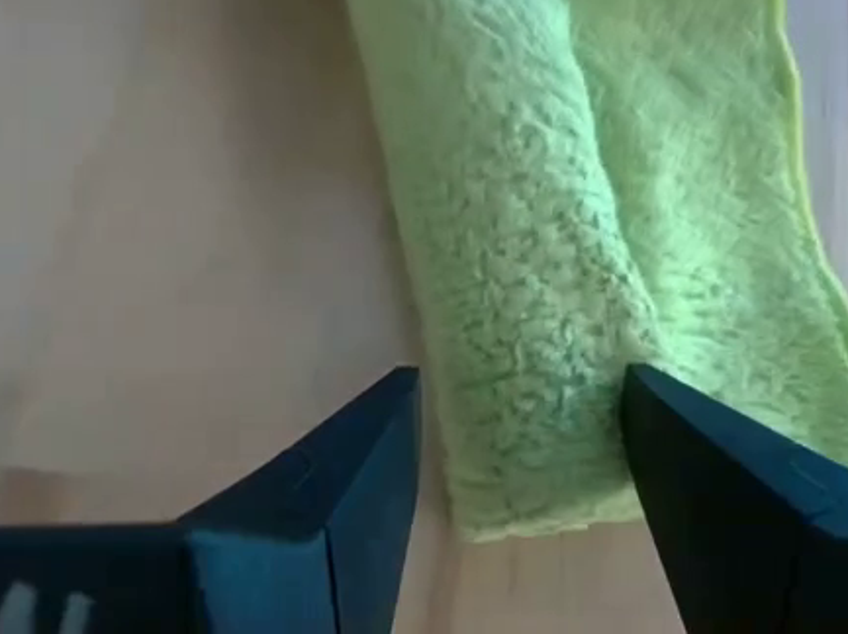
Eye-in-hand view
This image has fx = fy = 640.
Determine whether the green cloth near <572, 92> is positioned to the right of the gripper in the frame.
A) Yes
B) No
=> A)
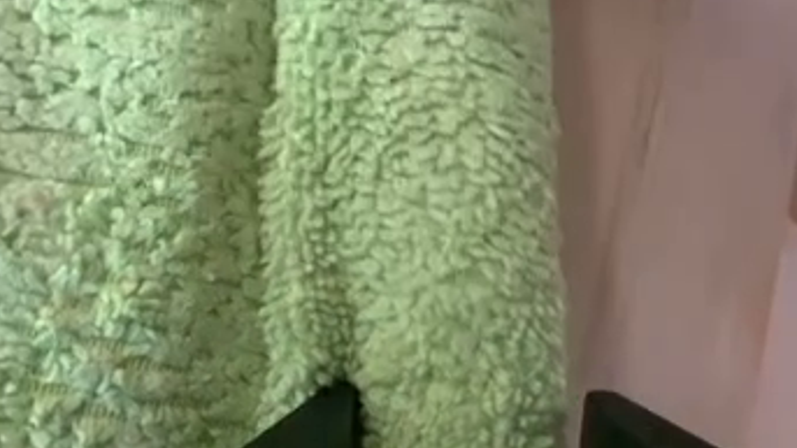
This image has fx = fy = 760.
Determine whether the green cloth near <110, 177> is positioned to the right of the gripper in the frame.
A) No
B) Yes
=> A)
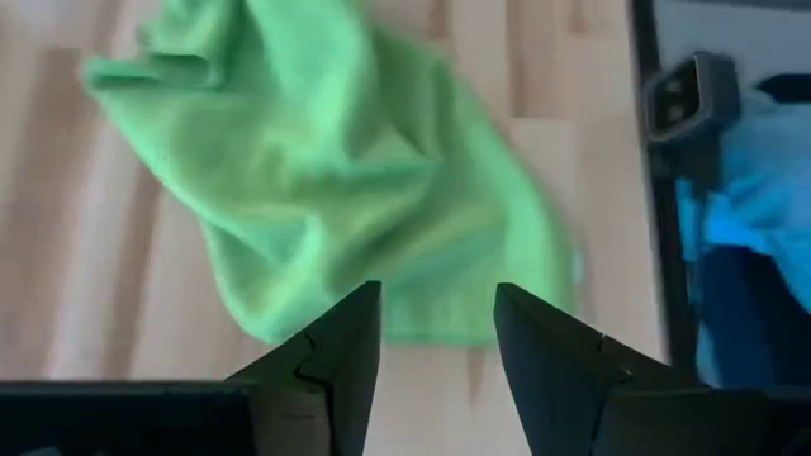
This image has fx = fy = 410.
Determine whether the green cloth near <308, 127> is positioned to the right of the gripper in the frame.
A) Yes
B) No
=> B)
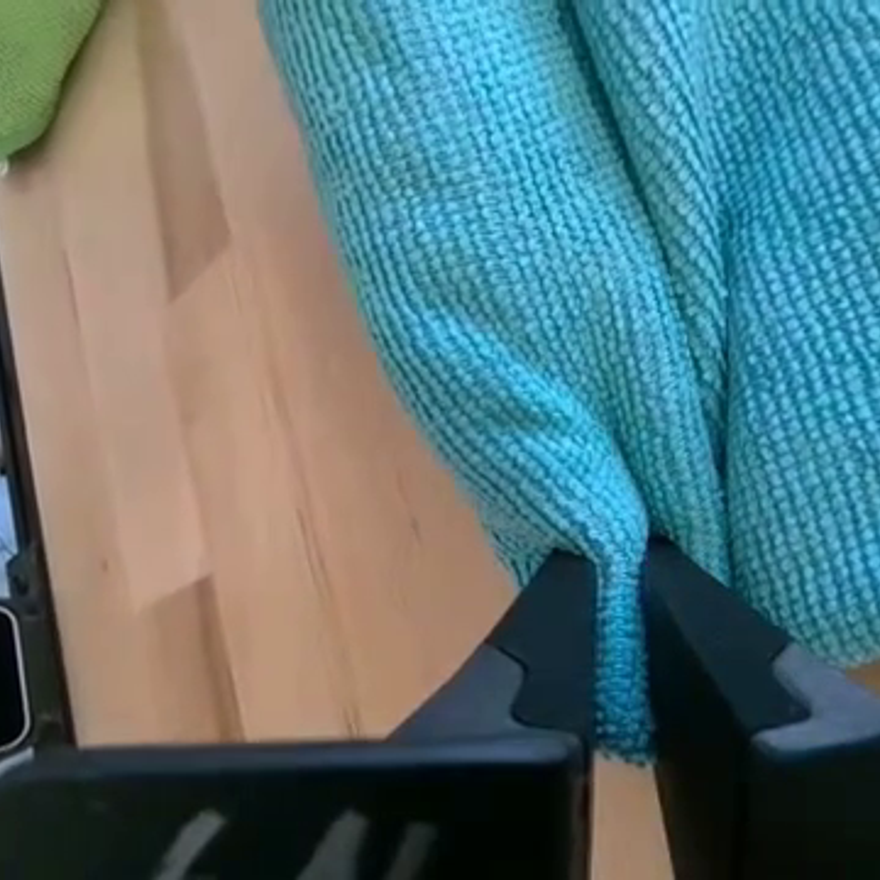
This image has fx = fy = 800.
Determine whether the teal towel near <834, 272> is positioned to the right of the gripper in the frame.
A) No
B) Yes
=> B)
